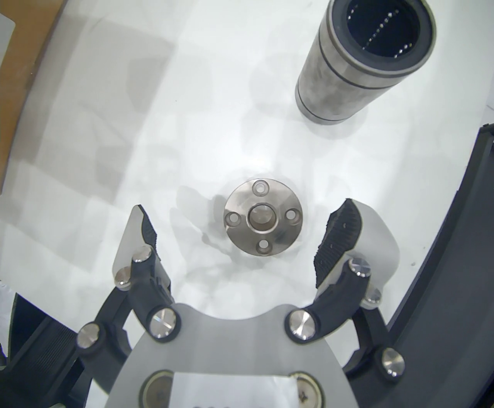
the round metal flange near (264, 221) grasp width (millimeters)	56
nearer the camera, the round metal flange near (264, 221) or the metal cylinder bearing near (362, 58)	metal cylinder bearing
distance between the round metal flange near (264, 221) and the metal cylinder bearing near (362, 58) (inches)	4.0
